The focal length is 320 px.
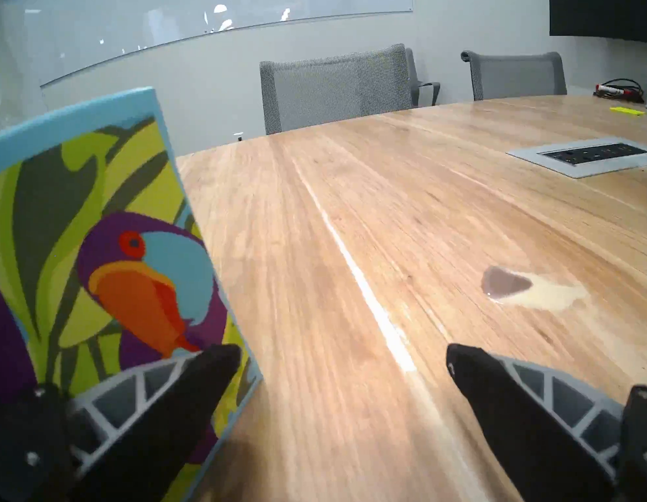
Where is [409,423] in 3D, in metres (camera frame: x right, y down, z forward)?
(0.034, 0.069, 0.120)

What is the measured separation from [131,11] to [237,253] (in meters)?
2.576

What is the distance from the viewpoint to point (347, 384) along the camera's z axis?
0.142 metres

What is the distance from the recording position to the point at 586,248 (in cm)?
19.8

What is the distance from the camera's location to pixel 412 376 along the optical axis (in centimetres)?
13.9

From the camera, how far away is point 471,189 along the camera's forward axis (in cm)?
31.0

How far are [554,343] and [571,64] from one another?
160.8 centimetres

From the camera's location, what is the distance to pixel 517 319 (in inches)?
6.14

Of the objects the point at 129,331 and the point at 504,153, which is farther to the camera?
the point at 504,153

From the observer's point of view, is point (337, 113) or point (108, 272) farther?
point (337, 113)

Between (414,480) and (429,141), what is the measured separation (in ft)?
1.614

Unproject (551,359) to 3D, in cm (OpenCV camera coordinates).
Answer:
(10.6, 5.0, 13.1)

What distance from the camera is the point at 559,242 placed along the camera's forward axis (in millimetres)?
209

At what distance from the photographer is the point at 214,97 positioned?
7.370 feet

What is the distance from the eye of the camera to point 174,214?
106 millimetres

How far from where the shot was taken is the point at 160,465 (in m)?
0.068

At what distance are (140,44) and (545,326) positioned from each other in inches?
106.29

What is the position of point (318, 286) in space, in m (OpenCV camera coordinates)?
(-0.003, 0.023, 0.211)

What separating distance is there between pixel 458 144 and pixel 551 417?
481 millimetres

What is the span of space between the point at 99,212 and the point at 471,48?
2244 millimetres

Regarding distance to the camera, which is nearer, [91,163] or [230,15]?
[91,163]

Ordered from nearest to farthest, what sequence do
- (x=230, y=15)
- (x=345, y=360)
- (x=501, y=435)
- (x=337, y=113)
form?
(x=501, y=435), (x=345, y=360), (x=337, y=113), (x=230, y=15)

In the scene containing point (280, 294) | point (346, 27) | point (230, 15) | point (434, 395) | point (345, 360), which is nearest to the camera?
point (434, 395)
